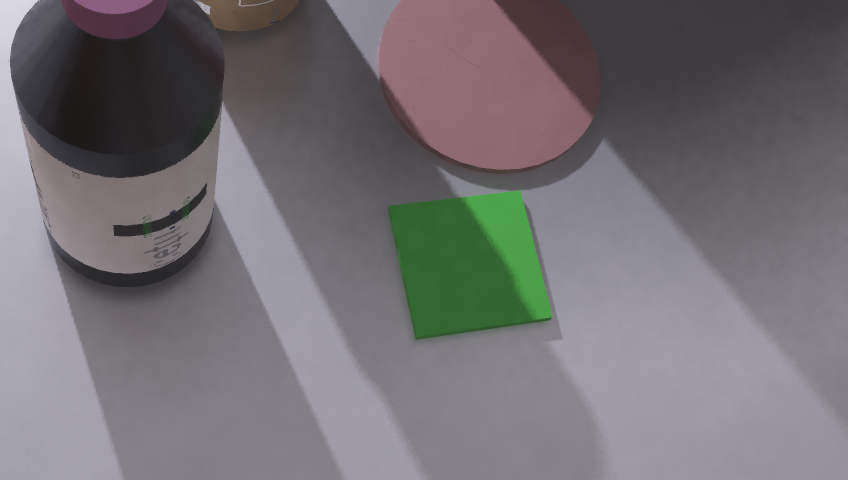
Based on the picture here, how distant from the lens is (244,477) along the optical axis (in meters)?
0.468

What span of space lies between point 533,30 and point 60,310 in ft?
0.778

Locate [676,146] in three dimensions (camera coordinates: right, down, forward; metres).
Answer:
(0.111, -0.041, 0.559)

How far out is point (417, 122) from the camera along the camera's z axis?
1.754 feet

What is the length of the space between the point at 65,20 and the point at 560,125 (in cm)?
24.5

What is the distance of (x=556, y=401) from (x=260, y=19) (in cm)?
19.9

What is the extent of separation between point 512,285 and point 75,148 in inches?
7.80

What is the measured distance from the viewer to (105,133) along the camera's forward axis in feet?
1.242

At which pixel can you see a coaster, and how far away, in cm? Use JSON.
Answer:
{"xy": [489, 80], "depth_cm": 54.9}

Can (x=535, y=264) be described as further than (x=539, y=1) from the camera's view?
No

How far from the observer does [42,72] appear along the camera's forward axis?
375 millimetres

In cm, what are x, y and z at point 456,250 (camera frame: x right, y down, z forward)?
(1.3, 0.4, 51.5)

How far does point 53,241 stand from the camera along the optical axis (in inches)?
18.85

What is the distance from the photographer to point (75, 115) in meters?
0.376

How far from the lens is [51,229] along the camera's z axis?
467mm

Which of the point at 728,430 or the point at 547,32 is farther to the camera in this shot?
the point at 547,32

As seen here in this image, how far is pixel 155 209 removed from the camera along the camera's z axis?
42.7 centimetres

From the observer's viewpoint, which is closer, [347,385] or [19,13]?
[347,385]
